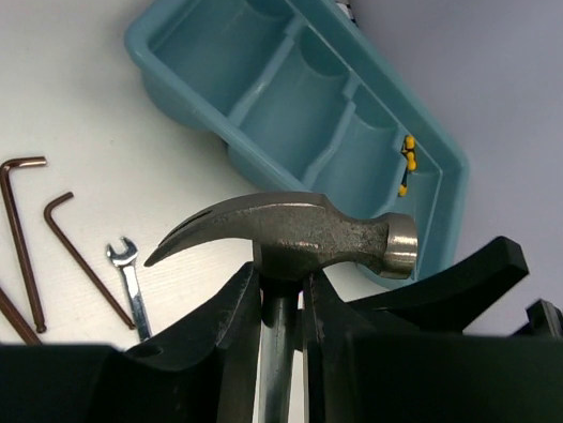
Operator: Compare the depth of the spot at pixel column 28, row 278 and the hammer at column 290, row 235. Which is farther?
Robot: The spot at pixel column 28, row 278
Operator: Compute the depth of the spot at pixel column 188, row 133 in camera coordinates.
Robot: 50.4 centimeters
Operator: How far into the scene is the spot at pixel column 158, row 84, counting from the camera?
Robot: 40.3 centimeters
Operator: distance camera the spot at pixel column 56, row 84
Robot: 42.7 centimeters
